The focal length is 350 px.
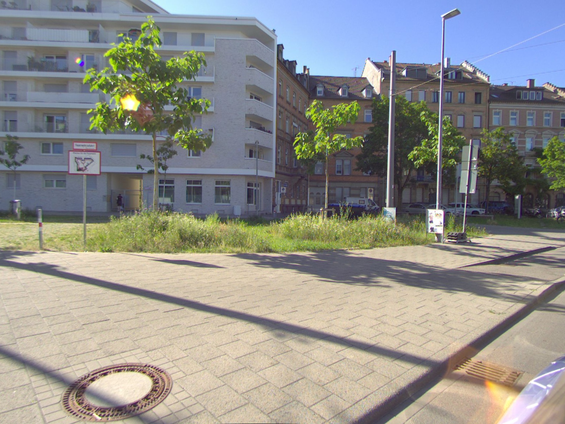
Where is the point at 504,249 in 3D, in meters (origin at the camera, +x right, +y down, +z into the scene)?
(7.35, 1.22, 12.20)

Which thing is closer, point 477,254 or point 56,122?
point 477,254

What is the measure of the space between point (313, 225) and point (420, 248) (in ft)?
11.8

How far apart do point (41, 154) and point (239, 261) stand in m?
33.6

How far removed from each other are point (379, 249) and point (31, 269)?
28.2 ft

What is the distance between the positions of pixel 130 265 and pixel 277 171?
32.1m

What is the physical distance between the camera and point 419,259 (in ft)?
30.5

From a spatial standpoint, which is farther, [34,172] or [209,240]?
[34,172]

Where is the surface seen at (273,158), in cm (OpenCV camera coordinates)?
(-102, -548, 3695)

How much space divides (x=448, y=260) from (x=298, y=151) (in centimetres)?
706

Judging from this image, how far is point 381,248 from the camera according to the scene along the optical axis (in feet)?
35.0

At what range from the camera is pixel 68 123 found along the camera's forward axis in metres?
32.1

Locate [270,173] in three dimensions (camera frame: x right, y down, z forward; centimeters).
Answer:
(-126, -387, 3646)

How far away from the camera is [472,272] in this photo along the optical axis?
7.90 m

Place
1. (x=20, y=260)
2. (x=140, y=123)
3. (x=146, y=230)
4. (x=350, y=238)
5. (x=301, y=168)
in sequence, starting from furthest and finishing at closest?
(x=301, y=168) → (x=350, y=238) → (x=146, y=230) → (x=140, y=123) → (x=20, y=260)

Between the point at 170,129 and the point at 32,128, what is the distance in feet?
99.7

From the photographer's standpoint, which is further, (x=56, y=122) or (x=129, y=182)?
(x=129, y=182)

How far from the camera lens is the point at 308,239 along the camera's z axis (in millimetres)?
11755

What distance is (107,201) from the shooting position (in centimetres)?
3351

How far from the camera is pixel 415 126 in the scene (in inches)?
1273

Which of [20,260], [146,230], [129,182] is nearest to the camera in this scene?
[20,260]

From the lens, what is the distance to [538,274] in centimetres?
810

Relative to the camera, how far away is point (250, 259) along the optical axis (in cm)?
792
